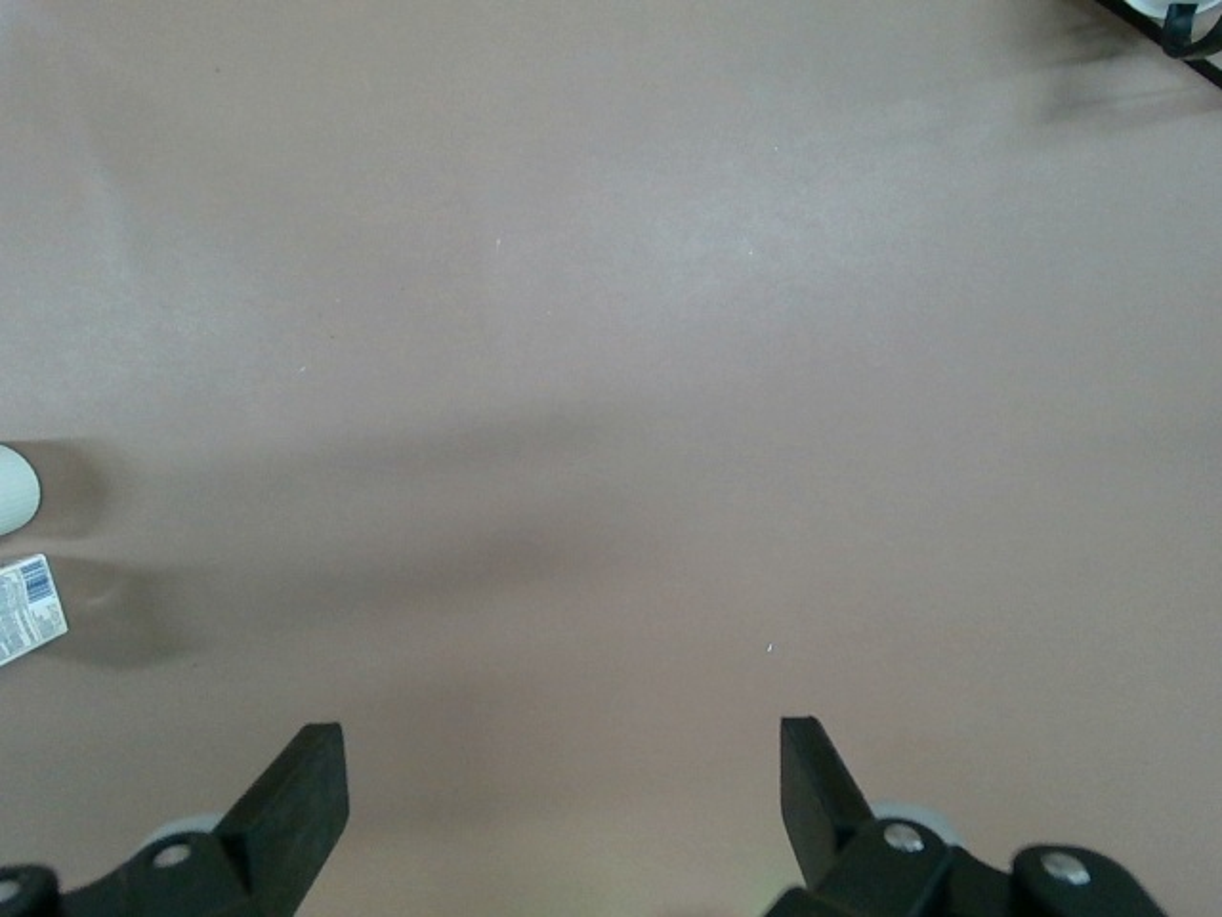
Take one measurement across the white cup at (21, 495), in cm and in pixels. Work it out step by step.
True size ≈ 5.9 cm
Edge pixels: (21, 455), (21, 526)
Size in pixels = 526 - 455 = 71 px
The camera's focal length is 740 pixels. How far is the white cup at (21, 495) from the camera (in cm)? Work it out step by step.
Distance from the camera = focal length * true size / size in pixels = 740 * 5.9 / 71 = 61.5 cm
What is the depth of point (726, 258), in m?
0.569
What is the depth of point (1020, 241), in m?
0.561
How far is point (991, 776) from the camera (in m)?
0.652
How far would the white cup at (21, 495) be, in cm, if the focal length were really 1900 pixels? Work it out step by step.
Distance from the camera = focal length * true size / size in pixels = 1900 * 5.9 / 71 = 157.9 cm
